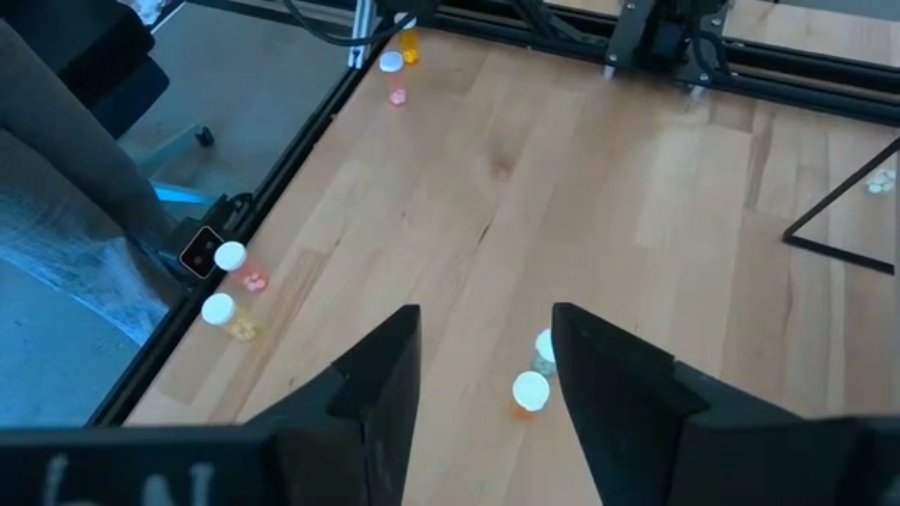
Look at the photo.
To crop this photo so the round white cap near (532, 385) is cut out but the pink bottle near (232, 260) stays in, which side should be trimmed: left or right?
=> right
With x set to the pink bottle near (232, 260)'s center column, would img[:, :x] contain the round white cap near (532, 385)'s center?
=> no
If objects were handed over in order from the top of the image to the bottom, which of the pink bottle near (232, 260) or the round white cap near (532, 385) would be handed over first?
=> the pink bottle
